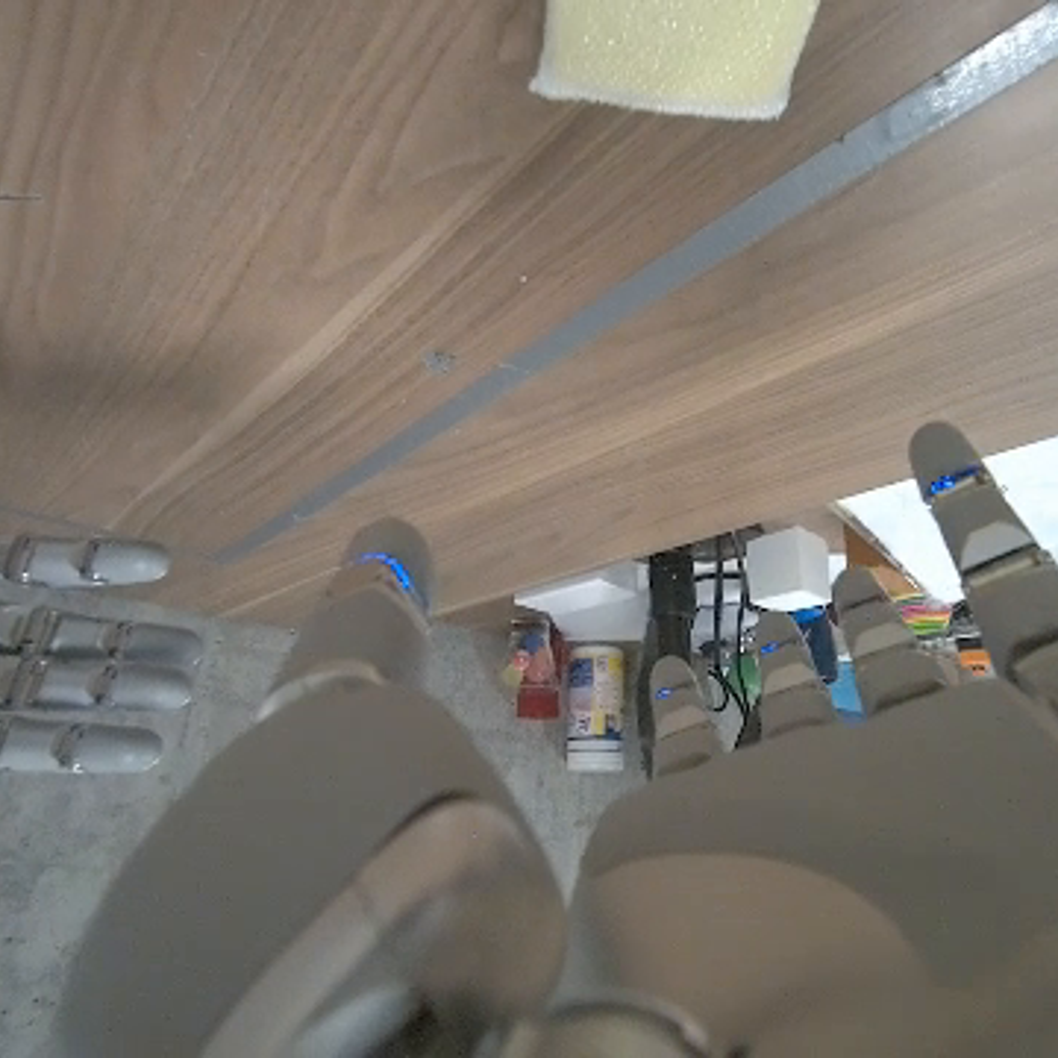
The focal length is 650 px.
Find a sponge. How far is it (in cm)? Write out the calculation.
Pixel: (674, 57)
Opposite edges: (542, 60), (797, 60)
Size in pixels = 797 - 542 = 255 px
True size ≈ 7.2 cm
Depth = focal length * true size / size in pixels = 650 * 7.2 / 255 = 18.4 cm
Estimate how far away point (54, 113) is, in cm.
21.6
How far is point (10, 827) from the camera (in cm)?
63.6
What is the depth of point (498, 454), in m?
0.429
